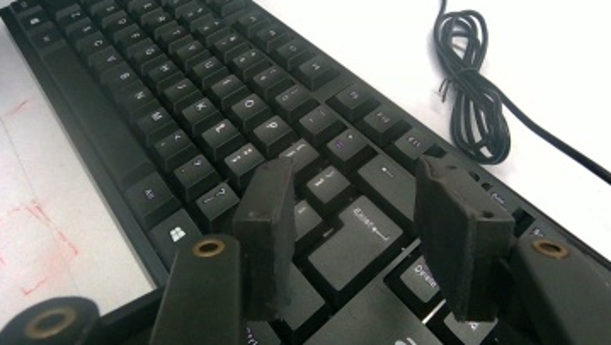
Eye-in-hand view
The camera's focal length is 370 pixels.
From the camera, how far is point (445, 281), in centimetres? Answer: About 8.1 cm.
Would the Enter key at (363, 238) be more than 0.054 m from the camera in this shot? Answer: Yes.
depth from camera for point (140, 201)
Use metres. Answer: Its depth is about 0.154 m.
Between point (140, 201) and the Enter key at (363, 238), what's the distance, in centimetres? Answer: About 9.1 cm.
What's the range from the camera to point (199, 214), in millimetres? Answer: About 149 mm.
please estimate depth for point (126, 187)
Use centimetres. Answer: 16.0 cm, roughly.
